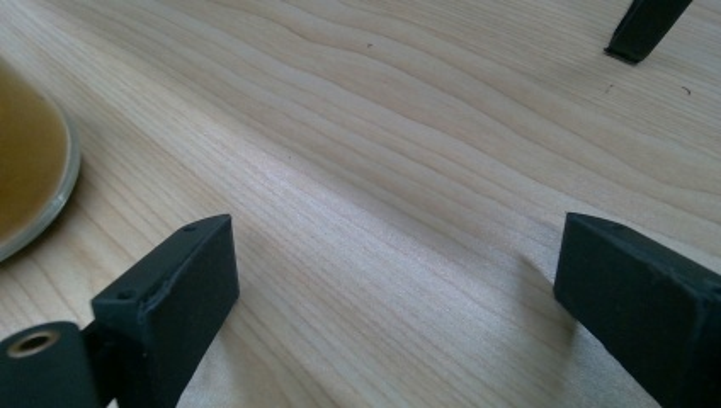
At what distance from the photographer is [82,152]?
5.01 inches

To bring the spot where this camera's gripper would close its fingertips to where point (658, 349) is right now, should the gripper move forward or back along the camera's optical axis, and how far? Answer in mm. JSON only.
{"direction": "back", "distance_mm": 50}

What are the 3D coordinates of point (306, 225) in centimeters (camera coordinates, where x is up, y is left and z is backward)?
(-0.7, 1.6, -11.4)

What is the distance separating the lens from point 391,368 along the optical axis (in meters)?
0.10

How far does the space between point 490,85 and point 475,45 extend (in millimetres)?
24

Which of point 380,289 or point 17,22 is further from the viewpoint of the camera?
point 17,22

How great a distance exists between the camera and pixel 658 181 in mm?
122

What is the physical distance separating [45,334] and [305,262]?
2.49 inches

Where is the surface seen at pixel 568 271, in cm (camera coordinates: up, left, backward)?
(-1.6, -4.8, -8.5)

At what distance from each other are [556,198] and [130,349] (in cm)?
11.9

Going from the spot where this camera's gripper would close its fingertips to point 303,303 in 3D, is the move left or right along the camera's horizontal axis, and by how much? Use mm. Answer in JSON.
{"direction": "left", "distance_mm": 24}

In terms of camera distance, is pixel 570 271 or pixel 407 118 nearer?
pixel 570 271

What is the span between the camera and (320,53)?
15.1cm

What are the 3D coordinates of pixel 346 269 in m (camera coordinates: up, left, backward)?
(-0.019, 0.004, -0.107)

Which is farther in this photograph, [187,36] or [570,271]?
[187,36]

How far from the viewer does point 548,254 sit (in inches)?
4.31

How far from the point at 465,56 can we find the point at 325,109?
0.204ft

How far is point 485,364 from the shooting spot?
0.10 meters

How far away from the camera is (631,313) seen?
2.68 inches

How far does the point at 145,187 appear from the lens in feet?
0.40

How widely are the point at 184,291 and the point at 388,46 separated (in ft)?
0.41

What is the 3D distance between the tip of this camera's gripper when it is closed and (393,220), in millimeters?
3

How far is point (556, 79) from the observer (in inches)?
5.66

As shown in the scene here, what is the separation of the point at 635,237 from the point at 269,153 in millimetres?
104

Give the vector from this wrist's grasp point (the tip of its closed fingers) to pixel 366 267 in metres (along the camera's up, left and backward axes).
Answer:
(-0.012, 0.007, 0.005)
